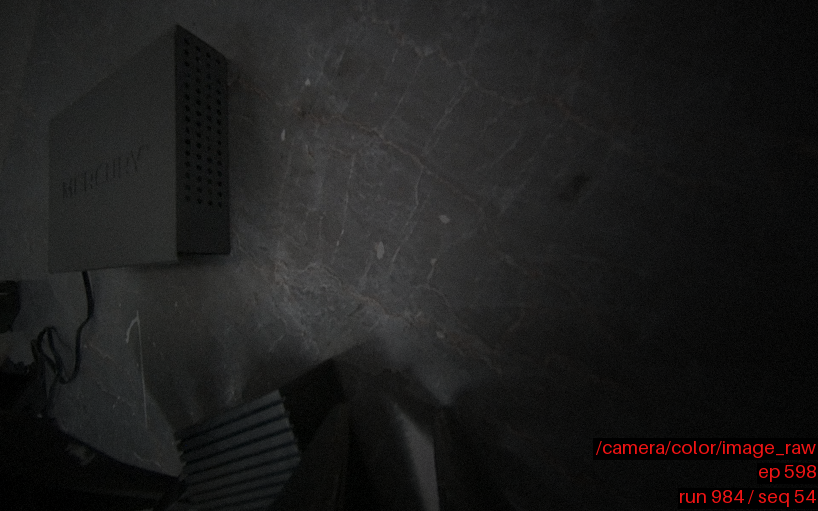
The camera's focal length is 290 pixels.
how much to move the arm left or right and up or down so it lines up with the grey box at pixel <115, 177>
left by 148 millimeters / up by 53 millimeters
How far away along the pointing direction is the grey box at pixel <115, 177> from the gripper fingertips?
approximately 97 millimeters
